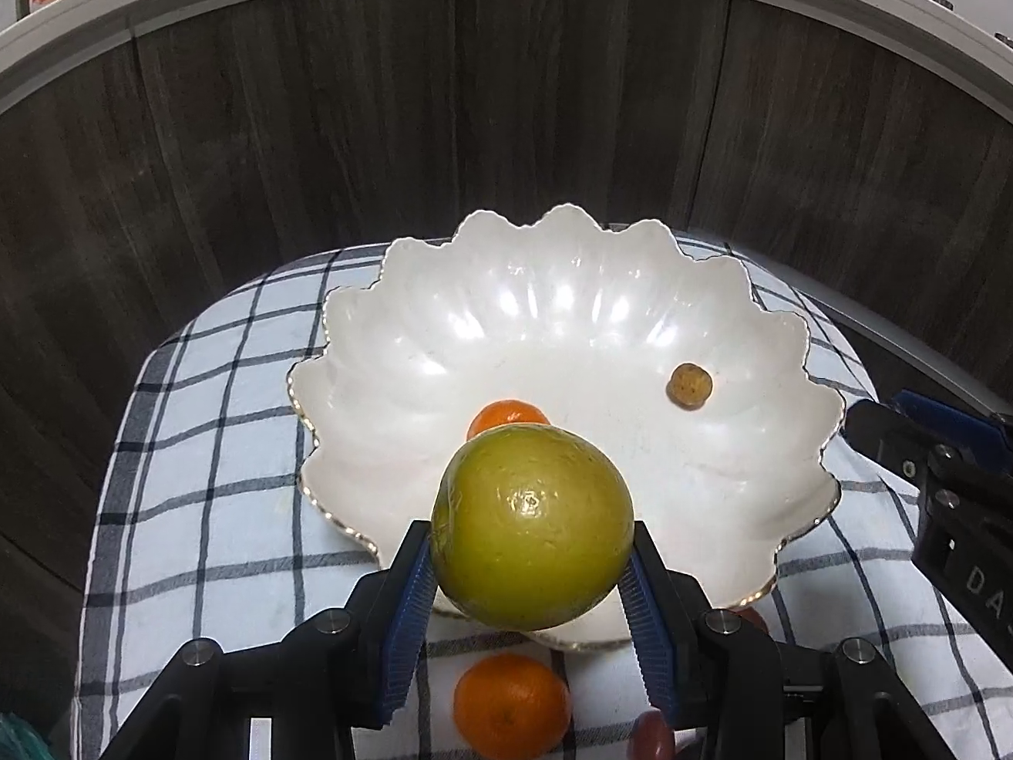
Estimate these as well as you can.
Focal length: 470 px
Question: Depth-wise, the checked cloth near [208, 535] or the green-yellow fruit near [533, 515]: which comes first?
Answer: the green-yellow fruit

